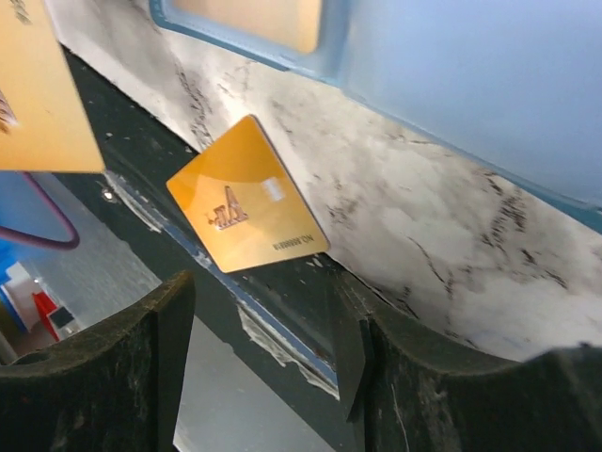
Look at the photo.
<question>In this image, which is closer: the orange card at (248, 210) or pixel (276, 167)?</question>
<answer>Pixel (276, 167).</answer>
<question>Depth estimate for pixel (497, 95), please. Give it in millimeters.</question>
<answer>About 70 mm.</answer>
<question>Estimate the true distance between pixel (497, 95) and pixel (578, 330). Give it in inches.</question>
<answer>About 2.6 in.</answer>
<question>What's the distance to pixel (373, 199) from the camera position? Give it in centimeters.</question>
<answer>About 12.1 cm.</answer>
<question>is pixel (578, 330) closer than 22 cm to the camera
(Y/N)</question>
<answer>Y.</answer>
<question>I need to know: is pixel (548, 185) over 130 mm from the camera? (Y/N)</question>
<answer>N.</answer>
